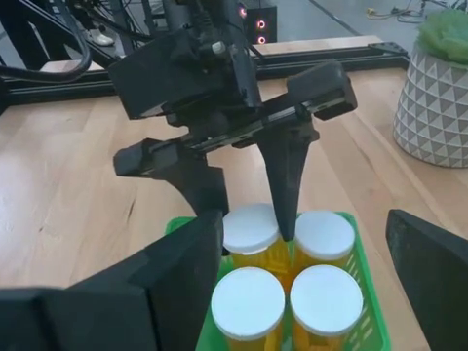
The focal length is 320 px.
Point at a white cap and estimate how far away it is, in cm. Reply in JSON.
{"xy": [326, 293], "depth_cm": 19.6}
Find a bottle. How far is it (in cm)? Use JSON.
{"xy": [254, 244], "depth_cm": 22.3}
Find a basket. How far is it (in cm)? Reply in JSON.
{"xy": [368, 331], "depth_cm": 19.5}
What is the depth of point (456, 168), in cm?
39.3
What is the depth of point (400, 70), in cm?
61.6
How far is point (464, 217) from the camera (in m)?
0.332
